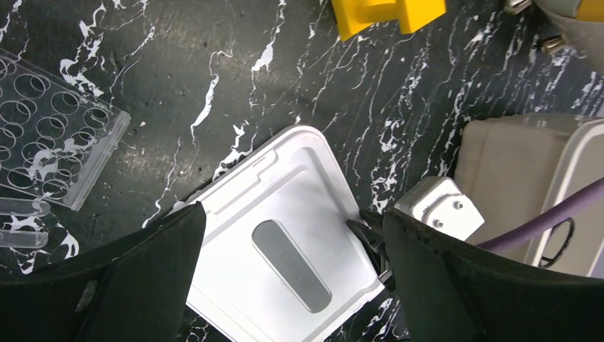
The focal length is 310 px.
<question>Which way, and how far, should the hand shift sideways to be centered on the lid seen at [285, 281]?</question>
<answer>Left: 1.0 cm</answer>
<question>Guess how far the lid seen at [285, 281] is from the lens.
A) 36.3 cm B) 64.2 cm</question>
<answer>A</answer>
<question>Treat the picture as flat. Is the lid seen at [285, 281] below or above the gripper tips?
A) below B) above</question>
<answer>A</answer>
